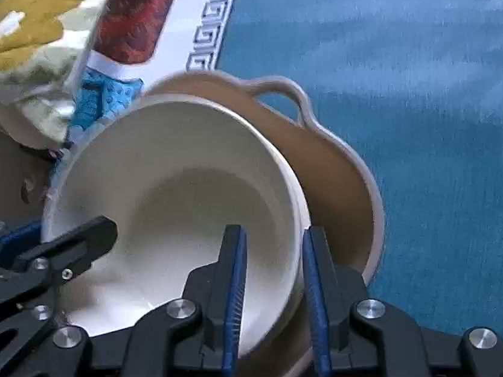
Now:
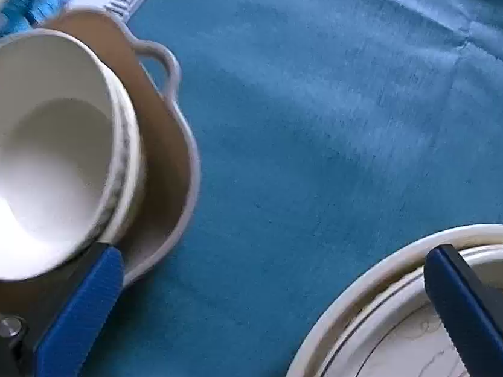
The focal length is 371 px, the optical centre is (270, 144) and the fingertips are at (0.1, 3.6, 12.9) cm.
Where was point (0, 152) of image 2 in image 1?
[125, 247]
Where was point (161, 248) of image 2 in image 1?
[361, 272]
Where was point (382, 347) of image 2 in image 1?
out of view
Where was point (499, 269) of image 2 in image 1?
out of view
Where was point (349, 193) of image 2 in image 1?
[499, 153]
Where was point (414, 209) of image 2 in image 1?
out of view
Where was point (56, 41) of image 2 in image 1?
[163, 108]
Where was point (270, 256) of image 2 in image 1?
[453, 249]
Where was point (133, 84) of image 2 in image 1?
[263, 122]
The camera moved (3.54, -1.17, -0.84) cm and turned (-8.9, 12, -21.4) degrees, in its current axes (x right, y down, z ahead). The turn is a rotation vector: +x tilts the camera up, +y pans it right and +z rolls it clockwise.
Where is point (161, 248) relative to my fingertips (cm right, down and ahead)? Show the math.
Match in image 1: (361, 272)
Lens distortion: too large to triangulate
Depth by eye ≈ 14.0 cm
Right of the camera ≈ -4.4 cm
Down from the camera ≈ 4.2 cm
Offset = (right, down, depth) - fingertips = (-4.4, 4.2, 14.0) - (0.1, 3.6, 12.9) = (-4.5, 0.6, 1.1) cm
Is that point where the fingertips would close? maybe
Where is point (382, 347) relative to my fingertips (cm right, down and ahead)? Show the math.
Match in image 1: out of view, so can't triangulate
Depth by eye ≈ 15.3 cm
Right of the camera ≈ 5.4 cm
Down from the camera ≈ 9.8 cm
Offset = (right, down, depth) - fingertips = (5.4, 9.8, 15.3) - (0.1, 3.6, 12.9) = (5.3, 6.2, 2.4) cm
Is that point where the fingertips would close? no
